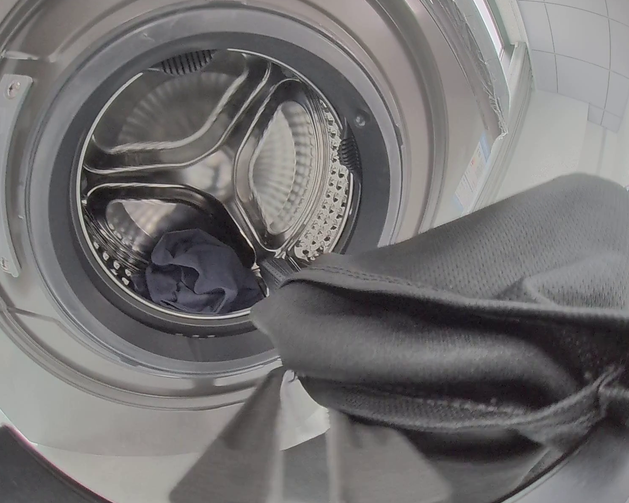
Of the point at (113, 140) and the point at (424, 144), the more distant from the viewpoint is the point at (113, 140).
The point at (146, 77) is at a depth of 23.3cm.
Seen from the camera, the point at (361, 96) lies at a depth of 14.1cm.
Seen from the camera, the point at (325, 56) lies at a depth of 11.3cm.
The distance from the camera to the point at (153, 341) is 17.9cm.
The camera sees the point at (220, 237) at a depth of 42.3cm.
